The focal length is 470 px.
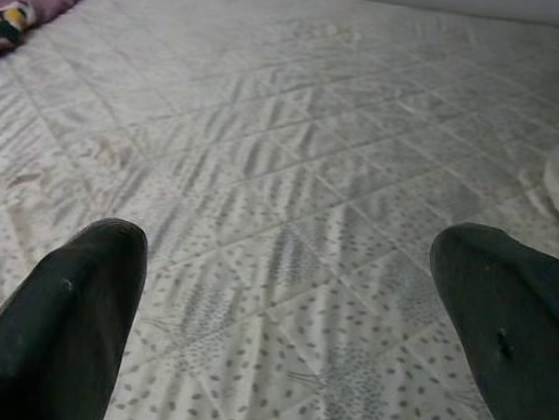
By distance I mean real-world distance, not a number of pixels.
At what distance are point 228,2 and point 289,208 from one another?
0.769 meters

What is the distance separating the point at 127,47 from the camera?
0.923 m

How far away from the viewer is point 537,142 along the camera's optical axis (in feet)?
2.651

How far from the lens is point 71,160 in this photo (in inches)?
25.23

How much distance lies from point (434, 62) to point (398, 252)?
60.3cm

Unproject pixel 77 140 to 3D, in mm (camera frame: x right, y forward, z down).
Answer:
(-301, 679, -103)

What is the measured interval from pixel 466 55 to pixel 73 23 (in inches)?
34.09

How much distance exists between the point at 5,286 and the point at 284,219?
1.063 feet

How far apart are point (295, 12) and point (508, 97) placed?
1.781 feet

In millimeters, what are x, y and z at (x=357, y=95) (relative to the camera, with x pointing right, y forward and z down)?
(143, 864, -211)

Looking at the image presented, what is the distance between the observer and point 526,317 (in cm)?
7.1

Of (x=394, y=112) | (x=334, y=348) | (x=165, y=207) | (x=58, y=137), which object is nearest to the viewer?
(x=334, y=348)

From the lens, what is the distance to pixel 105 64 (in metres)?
0.862

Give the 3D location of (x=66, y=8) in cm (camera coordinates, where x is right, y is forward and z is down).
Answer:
(-48.0, 103.3, -45.4)

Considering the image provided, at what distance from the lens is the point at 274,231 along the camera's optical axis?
575mm

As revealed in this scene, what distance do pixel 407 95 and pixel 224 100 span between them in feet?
1.136

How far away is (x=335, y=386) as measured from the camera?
43.4cm

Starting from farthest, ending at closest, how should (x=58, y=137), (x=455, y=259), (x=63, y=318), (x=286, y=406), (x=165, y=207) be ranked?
1. (x=58, y=137)
2. (x=165, y=207)
3. (x=286, y=406)
4. (x=455, y=259)
5. (x=63, y=318)

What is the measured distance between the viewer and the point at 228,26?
104.3 cm

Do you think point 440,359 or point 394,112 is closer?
point 440,359

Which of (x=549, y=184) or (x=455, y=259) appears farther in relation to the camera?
(x=549, y=184)

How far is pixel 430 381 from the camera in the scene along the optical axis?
451 mm

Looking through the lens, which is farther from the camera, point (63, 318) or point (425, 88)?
point (425, 88)
